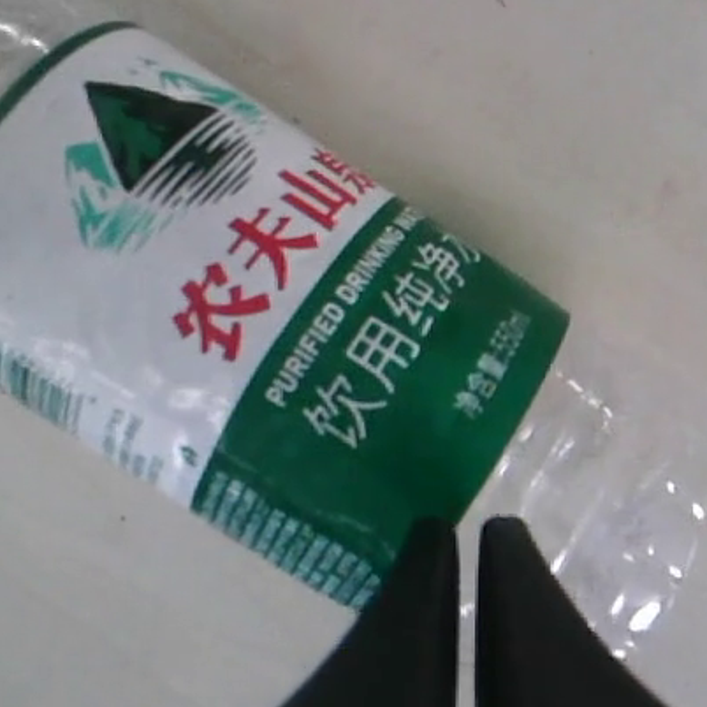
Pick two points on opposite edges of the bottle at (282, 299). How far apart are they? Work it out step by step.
Actual size: about 6.4 cm
Edge pixels: (163, 490), (361, 173)
Size in pixels = sqrt((361 - 163)^2 + (490 - 173)^2) = 374 px
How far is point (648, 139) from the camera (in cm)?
17.4
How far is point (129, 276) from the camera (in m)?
0.140
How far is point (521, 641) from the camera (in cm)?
8.5
